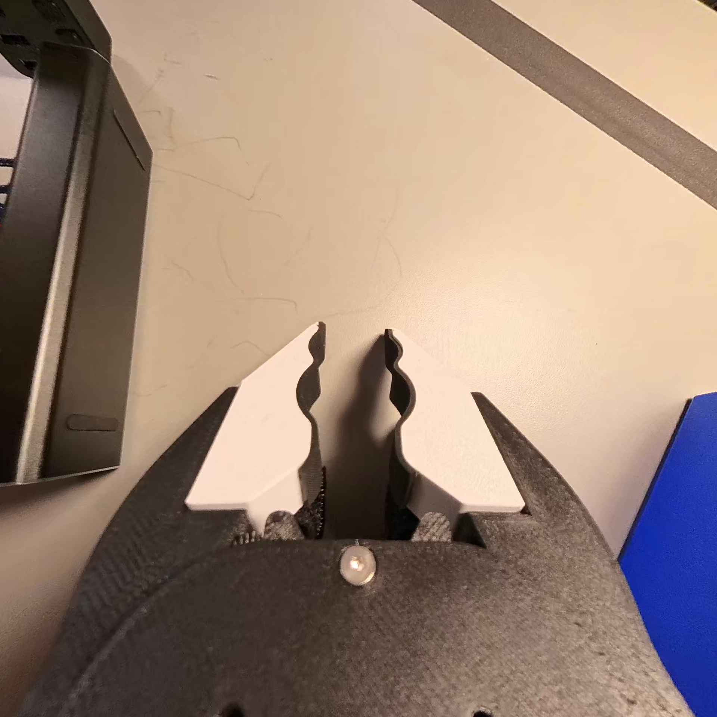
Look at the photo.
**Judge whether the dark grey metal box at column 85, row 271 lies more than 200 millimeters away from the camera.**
no

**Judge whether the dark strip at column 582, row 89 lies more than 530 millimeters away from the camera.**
no

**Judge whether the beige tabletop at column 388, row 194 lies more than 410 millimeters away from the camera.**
no

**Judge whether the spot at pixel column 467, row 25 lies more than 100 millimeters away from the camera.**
yes

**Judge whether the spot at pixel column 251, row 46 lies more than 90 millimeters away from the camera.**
yes

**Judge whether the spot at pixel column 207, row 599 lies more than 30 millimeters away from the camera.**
yes

